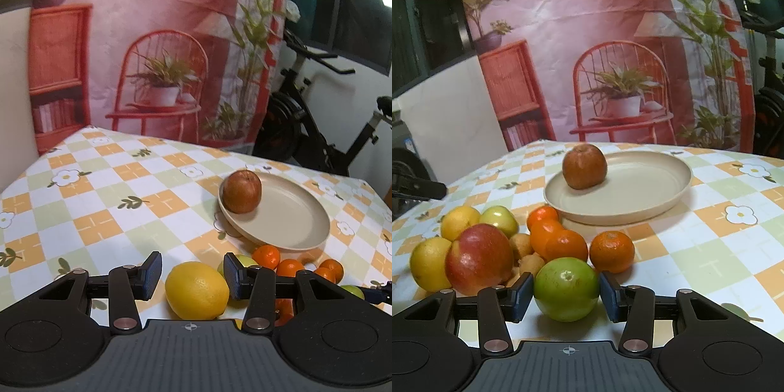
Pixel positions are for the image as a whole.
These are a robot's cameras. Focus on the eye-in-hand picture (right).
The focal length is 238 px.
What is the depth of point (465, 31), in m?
0.99
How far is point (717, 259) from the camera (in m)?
0.17
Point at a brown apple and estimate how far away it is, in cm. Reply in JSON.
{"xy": [584, 166], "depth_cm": 31.2}
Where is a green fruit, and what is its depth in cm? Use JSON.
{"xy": [566, 288], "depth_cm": 12.6}
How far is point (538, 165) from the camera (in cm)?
51.1
